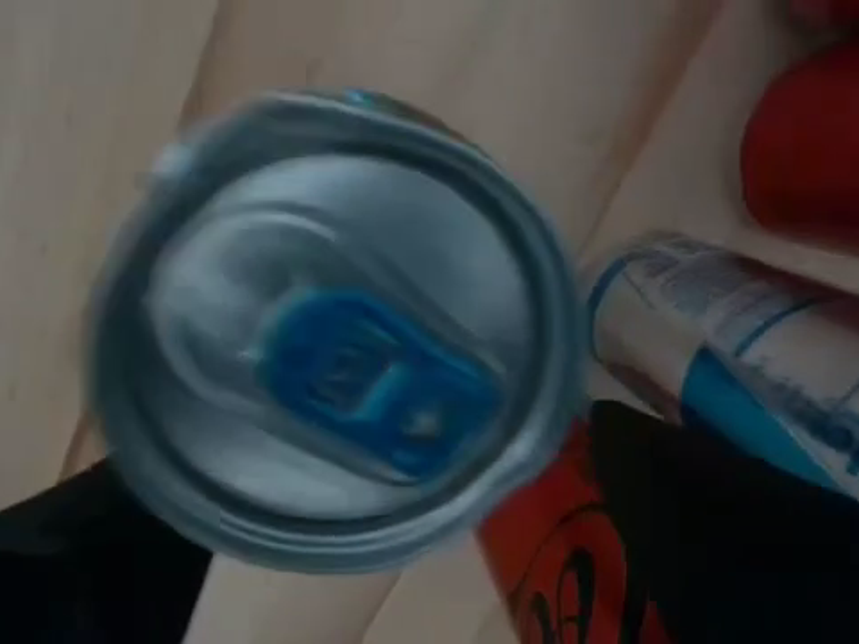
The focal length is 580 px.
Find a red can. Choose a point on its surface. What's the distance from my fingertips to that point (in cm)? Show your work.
Where the fingertips would meet: pixel (420, 429), depth ~ 11.0 cm
Red can: pixel (838, 149), depth ~ 15.6 cm
Forward = object depth - fingertip depth = 15.6 - 11.0 = 4.6 cm
Right of the fingertips ~ 11.8 cm
Down from the fingertips ~ -6.8 cm
Straight-line distance = sqrt(forward**2 + right**2 + down**2) = sqrt(4.6**2 + 11.8**2 + (-6.8)**2) = 14.4 cm
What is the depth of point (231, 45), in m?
0.168
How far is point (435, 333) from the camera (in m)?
0.079
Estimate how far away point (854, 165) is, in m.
0.151
